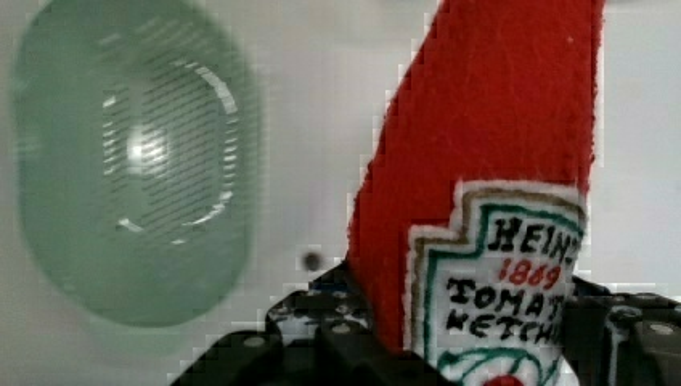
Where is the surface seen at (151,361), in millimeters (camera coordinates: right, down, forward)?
(-158, 139, 406)

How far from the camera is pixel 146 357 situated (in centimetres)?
40.6

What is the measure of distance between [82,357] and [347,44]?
0.336 metres

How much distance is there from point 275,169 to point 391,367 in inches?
13.45

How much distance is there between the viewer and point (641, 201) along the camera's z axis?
0.409 metres

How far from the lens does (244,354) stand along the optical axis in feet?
0.324

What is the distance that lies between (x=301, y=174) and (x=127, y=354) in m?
0.203

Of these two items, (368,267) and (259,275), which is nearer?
(368,267)

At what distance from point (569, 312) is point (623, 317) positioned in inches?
0.88

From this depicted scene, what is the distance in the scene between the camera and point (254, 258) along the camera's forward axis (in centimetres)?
41.5

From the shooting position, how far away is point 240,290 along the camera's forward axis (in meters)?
0.413

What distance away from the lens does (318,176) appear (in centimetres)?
42.0

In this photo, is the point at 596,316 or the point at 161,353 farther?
the point at 161,353

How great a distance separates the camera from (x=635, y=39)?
16.86 inches

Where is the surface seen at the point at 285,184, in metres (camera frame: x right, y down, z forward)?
(-0.052, -0.004, 0.418)

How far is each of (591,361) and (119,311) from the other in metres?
0.381

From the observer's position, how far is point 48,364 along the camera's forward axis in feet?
1.321

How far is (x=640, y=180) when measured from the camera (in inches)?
16.22

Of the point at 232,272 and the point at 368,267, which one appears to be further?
the point at 232,272

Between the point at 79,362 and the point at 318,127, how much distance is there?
0.890 feet

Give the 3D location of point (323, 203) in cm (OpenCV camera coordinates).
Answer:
(-2.0, 1.2, 41.9)
